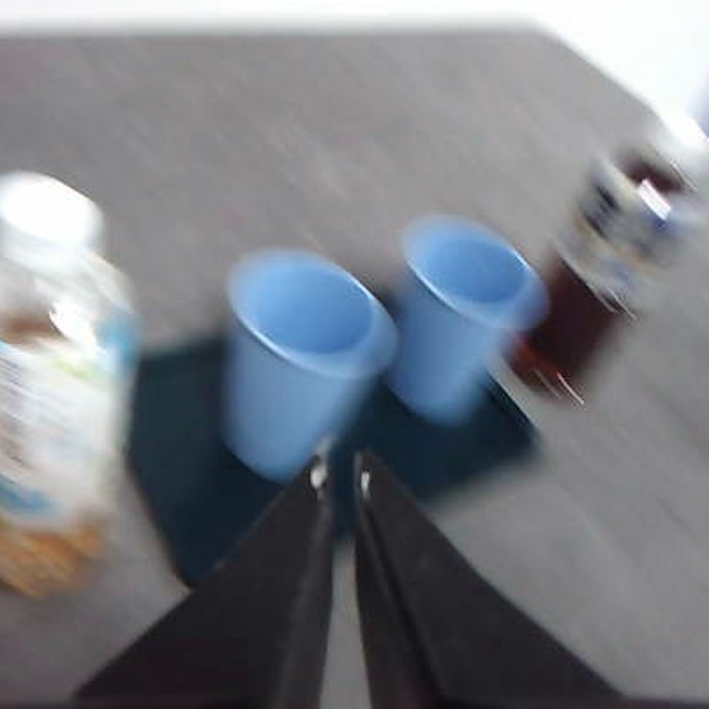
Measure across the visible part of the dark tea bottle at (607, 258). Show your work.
True span ≈ 21.5 cm
Edge pixels: (532, 385), (690, 119)
Span in the image = √((690 - 532)² + (385 - 119)²) = 309 px
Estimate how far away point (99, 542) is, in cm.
41.0
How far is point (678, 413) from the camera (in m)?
0.617
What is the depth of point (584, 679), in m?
0.069
